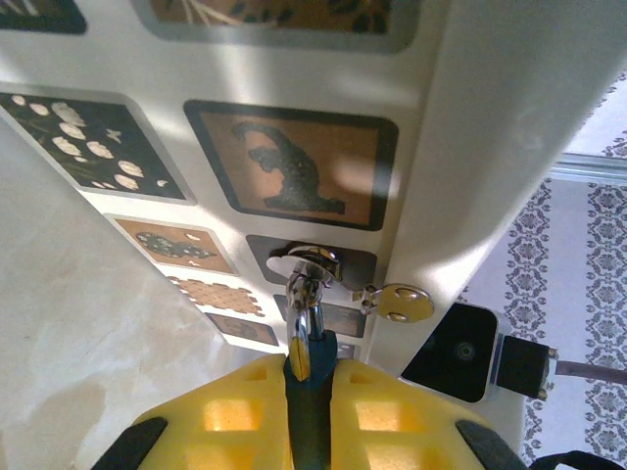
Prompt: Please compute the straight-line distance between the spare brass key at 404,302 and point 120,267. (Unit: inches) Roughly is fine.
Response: 3in or so.

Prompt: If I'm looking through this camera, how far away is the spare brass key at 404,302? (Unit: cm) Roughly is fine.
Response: It's about 8cm away.

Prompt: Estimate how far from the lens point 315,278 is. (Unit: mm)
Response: The camera is 85mm from point 315,278.

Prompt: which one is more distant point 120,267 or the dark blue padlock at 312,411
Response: My answer is point 120,267.

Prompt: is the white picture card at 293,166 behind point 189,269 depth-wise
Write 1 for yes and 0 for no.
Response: 0

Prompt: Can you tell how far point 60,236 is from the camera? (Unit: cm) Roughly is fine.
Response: Roughly 8cm.

